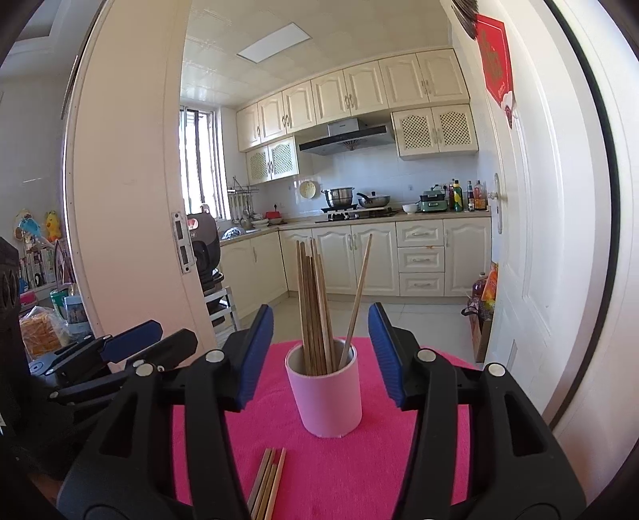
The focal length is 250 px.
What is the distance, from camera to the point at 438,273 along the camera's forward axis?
194.9cm

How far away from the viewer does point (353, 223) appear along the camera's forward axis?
2.235m

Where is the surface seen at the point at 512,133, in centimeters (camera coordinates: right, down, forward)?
(57.4, -33.9, 51.7)

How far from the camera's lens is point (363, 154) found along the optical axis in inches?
99.20

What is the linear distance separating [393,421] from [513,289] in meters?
0.717

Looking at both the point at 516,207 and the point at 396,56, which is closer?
the point at 516,207

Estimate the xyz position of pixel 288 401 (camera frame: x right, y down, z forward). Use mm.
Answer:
(-48, 231, 314)

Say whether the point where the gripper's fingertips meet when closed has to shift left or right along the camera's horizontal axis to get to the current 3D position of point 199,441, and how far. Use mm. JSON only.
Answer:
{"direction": "left", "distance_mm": 32}

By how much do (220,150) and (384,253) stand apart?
2195 millimetres

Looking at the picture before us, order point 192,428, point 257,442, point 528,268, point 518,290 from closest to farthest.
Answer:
point 192,428, point 257,442, point 528,268, point 518,290

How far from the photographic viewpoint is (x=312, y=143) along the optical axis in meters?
2.368

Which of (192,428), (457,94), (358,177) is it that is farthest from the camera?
(358,177)

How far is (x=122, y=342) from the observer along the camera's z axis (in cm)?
12.7

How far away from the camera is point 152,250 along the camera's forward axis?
43.7 cm

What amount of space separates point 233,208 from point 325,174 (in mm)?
1163

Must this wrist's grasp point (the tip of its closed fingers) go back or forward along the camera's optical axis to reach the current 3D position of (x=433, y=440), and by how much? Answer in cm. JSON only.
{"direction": "back", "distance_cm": 8.8}

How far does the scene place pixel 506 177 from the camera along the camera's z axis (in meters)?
0.692

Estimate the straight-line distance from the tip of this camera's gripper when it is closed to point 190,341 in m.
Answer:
0.089

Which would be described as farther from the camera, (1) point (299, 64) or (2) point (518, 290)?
(1) point (299, 64)

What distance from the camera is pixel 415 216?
6.405 feet

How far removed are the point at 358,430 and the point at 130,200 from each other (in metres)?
0.564

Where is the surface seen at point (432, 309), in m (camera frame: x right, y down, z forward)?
(0.969, 0.545, 1.948)

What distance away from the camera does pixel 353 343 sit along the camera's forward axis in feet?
1.498

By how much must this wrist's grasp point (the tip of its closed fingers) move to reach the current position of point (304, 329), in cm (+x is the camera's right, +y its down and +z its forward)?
(-2.1, 6.6, 16.3)

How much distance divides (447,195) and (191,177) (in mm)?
2669

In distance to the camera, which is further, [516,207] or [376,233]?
[376,233]

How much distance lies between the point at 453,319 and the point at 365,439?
1.804 m
